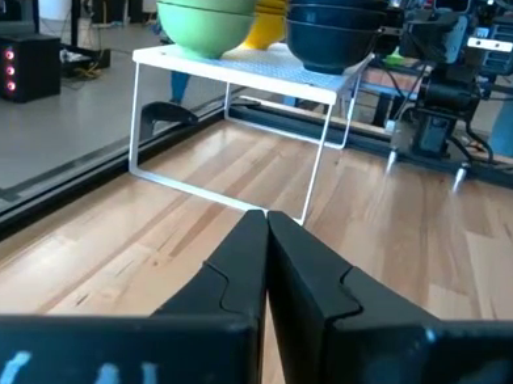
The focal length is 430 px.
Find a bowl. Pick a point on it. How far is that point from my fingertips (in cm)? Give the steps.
Where the fingertips would meet: at (271, 234), depth: about 11.0 cm
Bowl: at (207, 32), depth: about 46.5 cm
Forward = object depth - fingertip depth = 46.5 - 11.0 = 35.5 cm
Right of the fingertips: about -3.7 cm
Down from the fingertips: about -15.9 cm
Straight-line distance = sqrt(forward^2 + right^2 + down^2) = sqrt(35.5^2 + (-3.7)^2 + (-15.9)^2) = 39.1 cm
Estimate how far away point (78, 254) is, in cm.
37.4
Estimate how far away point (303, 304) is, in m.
0.07
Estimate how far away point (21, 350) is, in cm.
3.4
